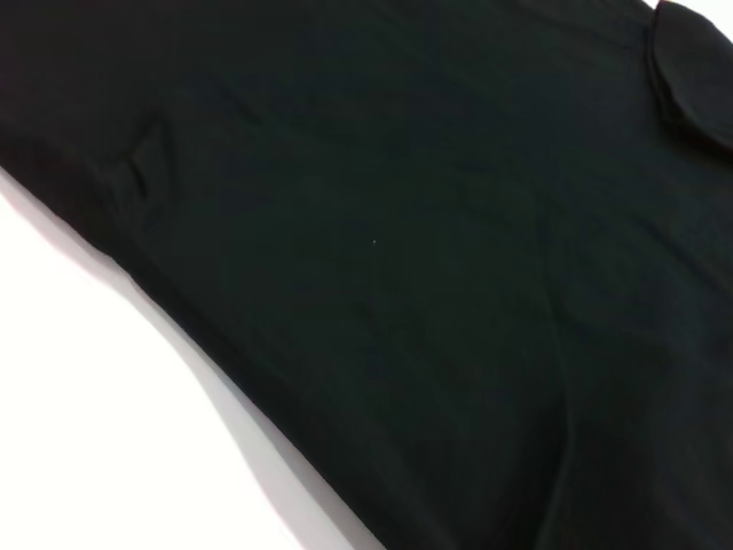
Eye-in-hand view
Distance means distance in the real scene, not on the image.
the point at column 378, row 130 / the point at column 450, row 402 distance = 7 inches.
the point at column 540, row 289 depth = 14 inches.
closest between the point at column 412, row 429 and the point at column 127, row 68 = The point at column 412, row 429.
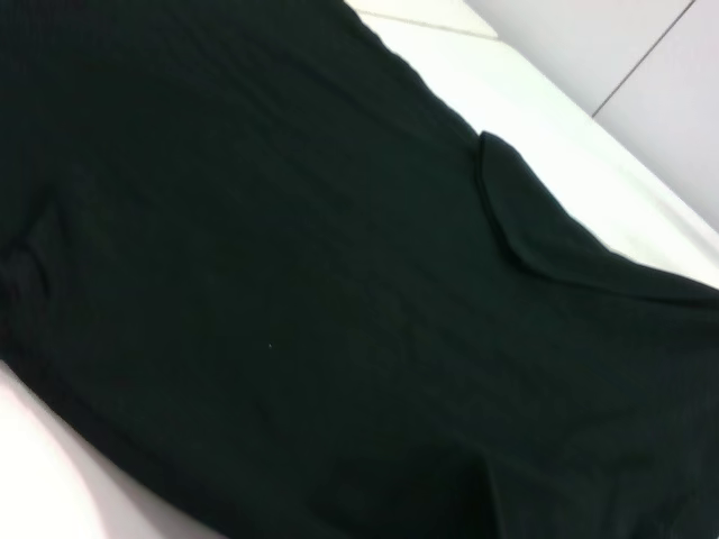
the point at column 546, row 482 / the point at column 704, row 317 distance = 11 inches.
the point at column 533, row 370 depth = 15 inches.
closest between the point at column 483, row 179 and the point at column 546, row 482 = The point at column 546, row 482.
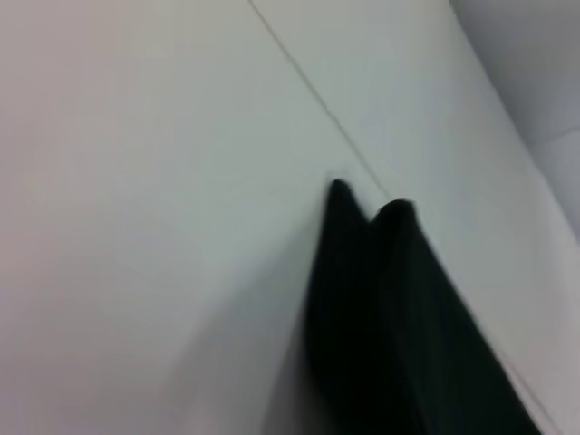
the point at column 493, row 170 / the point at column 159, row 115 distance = 21 inches.
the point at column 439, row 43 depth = 26 inches.
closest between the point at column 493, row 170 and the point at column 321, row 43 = The point at column 321, row 43.
